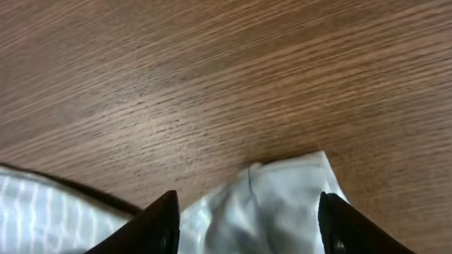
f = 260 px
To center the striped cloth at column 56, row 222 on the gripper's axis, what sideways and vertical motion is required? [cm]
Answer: Left: 11.6cm, then down: 5.2cm.
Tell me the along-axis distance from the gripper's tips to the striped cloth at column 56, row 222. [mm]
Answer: 37mm.
